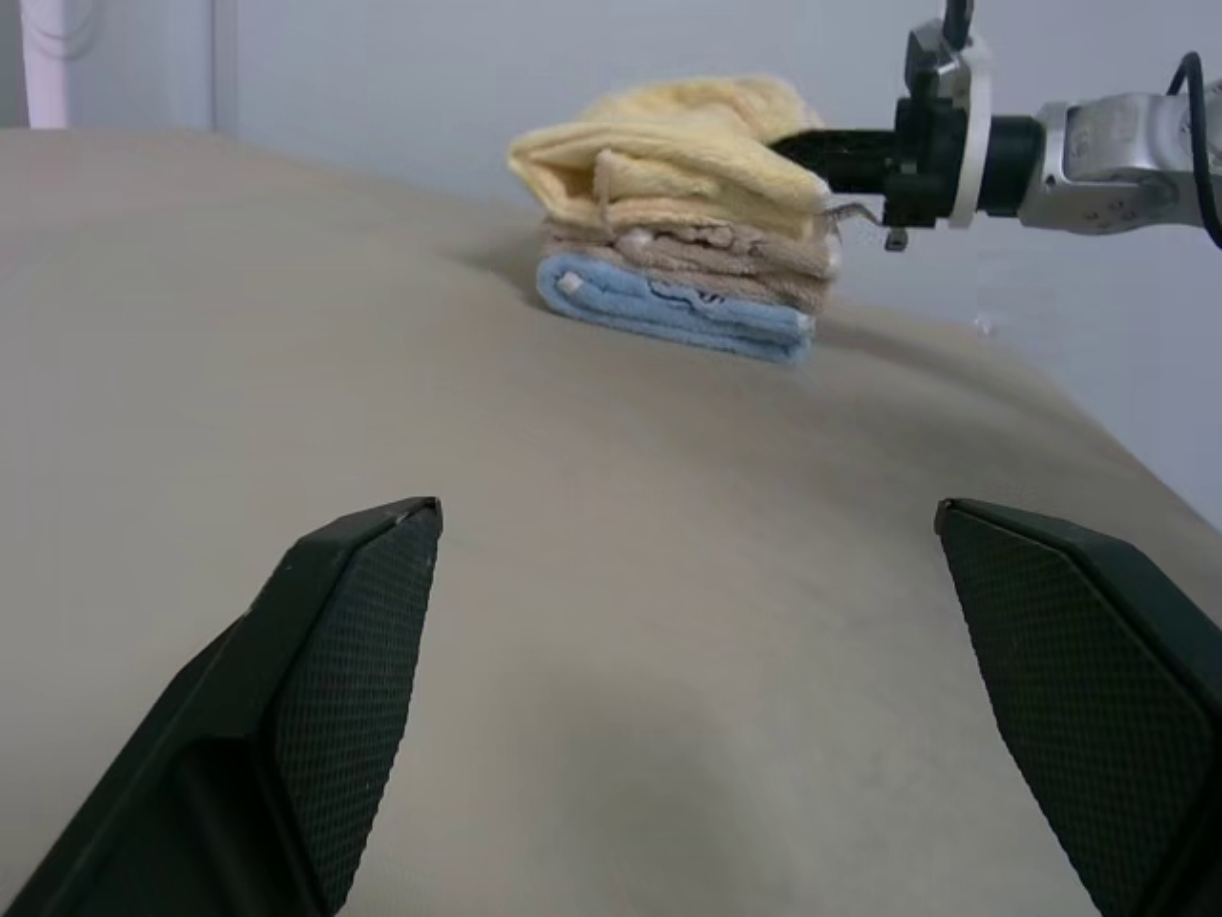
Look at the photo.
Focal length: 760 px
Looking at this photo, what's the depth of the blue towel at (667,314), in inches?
Its depth is about 15.4 inches.

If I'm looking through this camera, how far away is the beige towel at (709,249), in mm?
Roughly 383 millimetres.

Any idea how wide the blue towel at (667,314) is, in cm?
Around 2.8 centimetres, I'd say.

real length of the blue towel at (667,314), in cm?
Roughly 14.8 centimetres at its longest.

